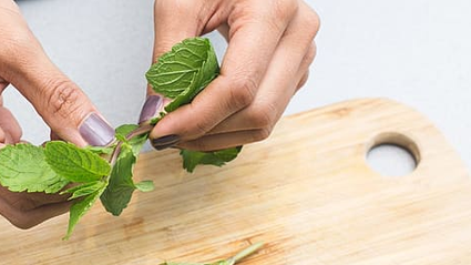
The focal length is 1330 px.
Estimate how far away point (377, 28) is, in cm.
77.5
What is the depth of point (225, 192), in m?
0.675
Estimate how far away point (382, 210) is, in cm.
66.3
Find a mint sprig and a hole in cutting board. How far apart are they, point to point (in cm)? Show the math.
Mint sprig: at (122, 151), depth ≈ 60.1 cm
Hole in cutting board: at (392, 154), depth ≈ 69.4 cm
Offset in the image plane ≈ 14.2 cm
Depth offset = 69.4 − 60.1 = 9.3 cm
Straight-line distance = √(offset in the image plane² + depth offset²) = √(14.2² + 9.3²) = 17.0 cm
